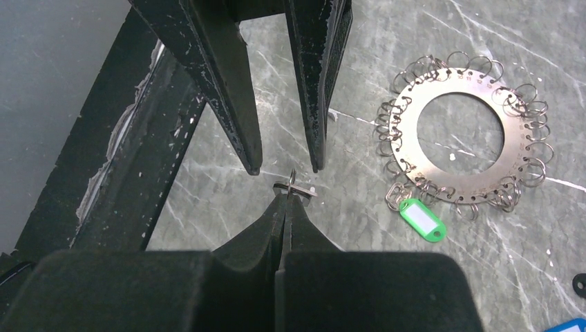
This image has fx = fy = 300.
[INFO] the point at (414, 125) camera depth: 300mm
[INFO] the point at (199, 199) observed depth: 295mm
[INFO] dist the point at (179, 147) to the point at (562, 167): 382mm
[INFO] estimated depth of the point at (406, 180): 292mm
